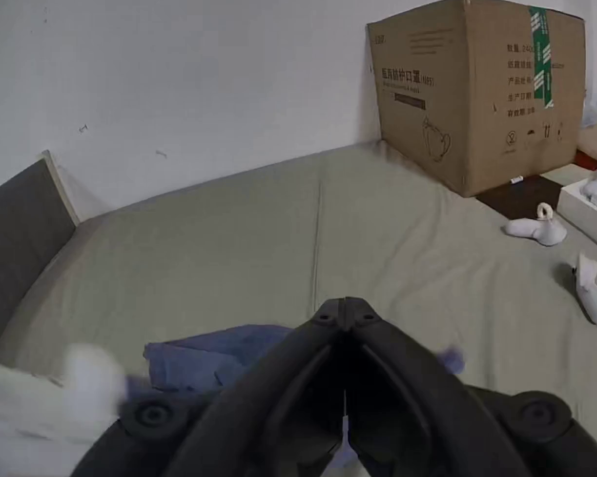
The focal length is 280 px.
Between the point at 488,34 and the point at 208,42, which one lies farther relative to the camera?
the point at 208,42

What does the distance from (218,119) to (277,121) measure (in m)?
0.23

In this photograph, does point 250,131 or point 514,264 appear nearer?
point 514,264

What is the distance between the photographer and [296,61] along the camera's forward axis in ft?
2.92

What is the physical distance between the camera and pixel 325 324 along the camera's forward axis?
0.309 ft

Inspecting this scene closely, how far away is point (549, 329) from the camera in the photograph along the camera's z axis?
28.2 cm

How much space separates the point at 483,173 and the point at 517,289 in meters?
0.35

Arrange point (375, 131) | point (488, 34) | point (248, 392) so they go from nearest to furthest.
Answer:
1. point (248, 392)
2. point (488, 34)
3. point (375, 131)

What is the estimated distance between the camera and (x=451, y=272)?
0.44m

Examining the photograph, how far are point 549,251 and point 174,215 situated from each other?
1040mm

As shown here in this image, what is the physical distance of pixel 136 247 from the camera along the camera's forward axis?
0.77m

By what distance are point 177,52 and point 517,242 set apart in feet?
3.94

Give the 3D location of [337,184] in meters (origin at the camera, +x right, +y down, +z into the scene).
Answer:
(0.115, -0.163, 0.816)

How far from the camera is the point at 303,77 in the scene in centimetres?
93.0

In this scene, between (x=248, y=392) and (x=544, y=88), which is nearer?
(x=248, y=392)

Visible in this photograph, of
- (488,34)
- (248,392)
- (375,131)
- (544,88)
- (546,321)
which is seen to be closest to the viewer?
(248,392)

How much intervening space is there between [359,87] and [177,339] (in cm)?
104.0

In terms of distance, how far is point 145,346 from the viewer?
18.25 inches

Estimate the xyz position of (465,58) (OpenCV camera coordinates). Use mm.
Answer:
(347, -372, 422)

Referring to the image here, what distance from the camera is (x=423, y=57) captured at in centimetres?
57.2

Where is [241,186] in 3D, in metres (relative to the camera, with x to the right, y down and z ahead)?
(-0.208, -0.182, 0.975)

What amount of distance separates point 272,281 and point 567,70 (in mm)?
955

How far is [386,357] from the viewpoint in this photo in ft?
0.24
